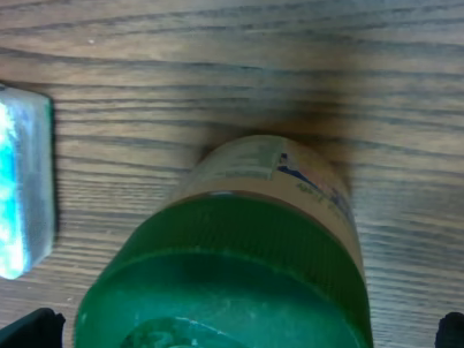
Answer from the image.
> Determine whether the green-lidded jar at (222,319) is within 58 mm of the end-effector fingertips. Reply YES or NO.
YES
